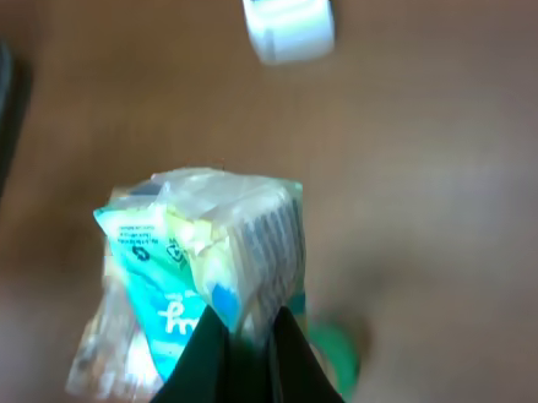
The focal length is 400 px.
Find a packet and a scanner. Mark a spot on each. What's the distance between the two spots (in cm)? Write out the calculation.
Packet: pixel (204, 270), depth ≈ 8.4 cm
Scanner: pixel (288, 12), depth ≈ 40.8 cm
Gap in the image plane ≈ 19.6 cm
Depth gap = 40.8 - 8.4 = 32.4 cm
Total distance = √(gap in the image plane² + depth gap²) = √(19.6² + 32.4²) = 37.9 cm
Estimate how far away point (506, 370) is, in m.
0.342
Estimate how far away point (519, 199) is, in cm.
36.4
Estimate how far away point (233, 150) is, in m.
0.475
